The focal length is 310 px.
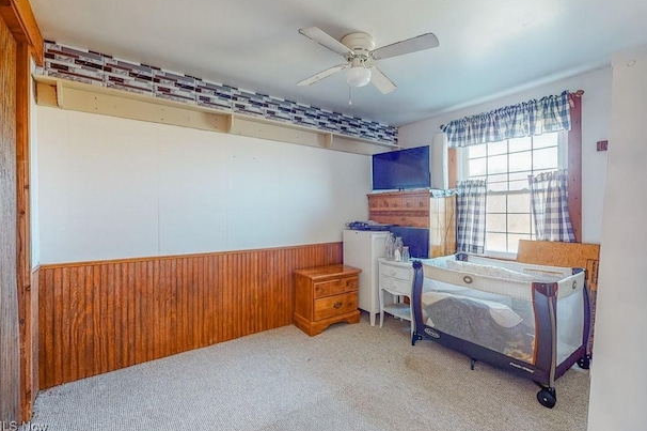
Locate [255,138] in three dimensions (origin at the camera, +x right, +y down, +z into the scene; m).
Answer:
(-0.70, -0.80, 3.16)

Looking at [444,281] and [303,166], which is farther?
[303,166]

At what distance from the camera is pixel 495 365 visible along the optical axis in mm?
2241

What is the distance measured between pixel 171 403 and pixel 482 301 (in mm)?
2332

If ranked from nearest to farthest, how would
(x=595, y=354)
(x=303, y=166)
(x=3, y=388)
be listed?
(x=595, y=354)
(x=3, y=388)
(x=303, y=166)

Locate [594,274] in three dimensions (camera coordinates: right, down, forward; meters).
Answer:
(2.21, 0.48, 2.45)

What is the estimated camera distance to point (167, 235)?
2.71 metres

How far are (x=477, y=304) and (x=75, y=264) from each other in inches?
122

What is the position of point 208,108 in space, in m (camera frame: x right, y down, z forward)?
(-1.02, -0.95, 2.74)

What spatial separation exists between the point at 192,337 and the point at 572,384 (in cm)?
305

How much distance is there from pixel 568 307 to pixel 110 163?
3.63 m

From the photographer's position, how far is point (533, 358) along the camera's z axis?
2.06 metres

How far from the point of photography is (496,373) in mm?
2345

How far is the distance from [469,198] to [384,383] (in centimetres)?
211

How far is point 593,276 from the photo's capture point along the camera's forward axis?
2.46 meters

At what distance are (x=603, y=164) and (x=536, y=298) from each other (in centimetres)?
138

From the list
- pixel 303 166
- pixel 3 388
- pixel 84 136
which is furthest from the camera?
pixel 303 166

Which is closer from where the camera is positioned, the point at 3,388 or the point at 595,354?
the point at 595,354

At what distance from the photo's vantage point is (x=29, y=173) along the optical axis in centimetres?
192

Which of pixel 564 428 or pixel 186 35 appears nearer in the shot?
pixel 564 428

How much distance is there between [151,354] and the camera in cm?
262

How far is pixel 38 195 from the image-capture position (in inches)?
87.5

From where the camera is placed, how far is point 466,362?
2.53 meters
